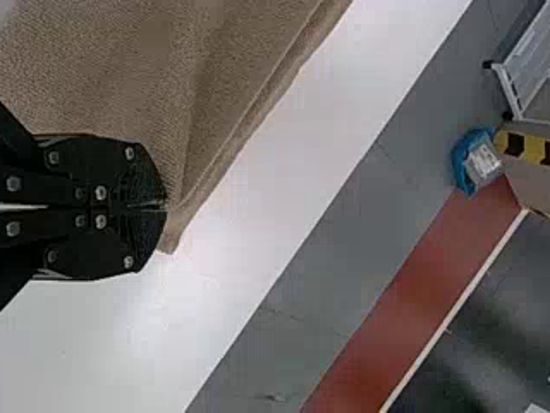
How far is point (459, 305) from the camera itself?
2.571 m

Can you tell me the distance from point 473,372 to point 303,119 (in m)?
3.738

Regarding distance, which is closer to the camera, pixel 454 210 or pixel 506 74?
pixel 506 74

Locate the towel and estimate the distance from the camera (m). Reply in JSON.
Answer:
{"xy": [128, 69], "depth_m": 0.244}

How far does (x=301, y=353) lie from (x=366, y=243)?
0.636m

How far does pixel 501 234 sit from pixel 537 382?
3.472 metres

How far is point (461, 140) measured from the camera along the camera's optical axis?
1.840 metres

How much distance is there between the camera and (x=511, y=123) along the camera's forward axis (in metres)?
1.938

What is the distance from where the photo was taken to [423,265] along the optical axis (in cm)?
213.9

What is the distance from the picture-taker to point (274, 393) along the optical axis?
1.850 meters

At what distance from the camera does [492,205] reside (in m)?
2.284

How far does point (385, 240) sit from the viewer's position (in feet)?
6.075

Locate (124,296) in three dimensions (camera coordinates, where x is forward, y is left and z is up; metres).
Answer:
(0.323, 0.128, -0.077)

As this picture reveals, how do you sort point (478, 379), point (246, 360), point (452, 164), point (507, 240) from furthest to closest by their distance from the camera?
point (478, 379) → point (507, 240) → point (452, 164) → point (246, 360)

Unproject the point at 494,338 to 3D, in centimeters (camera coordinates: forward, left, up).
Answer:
(320.1, -193.9, -116.4)

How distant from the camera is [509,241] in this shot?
2595 mm

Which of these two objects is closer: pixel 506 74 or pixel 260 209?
pixel 260 209

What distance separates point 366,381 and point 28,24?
2.497m
